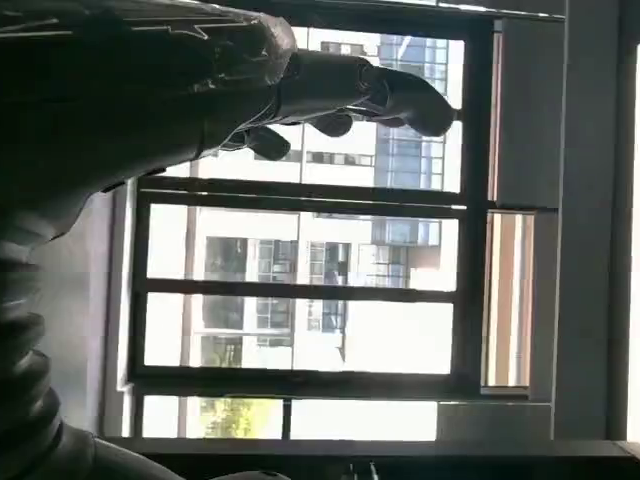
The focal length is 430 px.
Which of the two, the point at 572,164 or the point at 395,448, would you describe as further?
the point at 572,164

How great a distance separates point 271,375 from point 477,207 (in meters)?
1.693

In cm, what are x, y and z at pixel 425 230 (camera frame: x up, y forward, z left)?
(6.0, 273.1, -68.0)

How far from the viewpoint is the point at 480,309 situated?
103.60 inches

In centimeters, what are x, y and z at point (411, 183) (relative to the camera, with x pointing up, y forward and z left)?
(36.6, 277.0, -59.8)

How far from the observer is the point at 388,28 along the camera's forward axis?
2.741 meters

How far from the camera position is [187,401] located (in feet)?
9.058

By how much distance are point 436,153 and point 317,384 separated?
1.667 metres

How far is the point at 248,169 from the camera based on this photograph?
2812 mm

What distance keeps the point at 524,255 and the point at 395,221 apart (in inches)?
32.82

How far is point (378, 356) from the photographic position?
8.917ft

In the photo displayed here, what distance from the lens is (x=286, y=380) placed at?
2731 millimetres

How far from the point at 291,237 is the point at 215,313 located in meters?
0.699

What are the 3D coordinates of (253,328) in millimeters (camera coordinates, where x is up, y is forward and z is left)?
(-574, 2793, 427)

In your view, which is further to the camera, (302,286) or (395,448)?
(302,286)

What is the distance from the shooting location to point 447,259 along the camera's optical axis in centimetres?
270.8

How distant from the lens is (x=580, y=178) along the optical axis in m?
2.204

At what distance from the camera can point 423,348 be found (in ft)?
8.842

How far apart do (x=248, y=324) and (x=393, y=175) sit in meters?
1.351

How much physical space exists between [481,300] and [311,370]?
45.80 inches
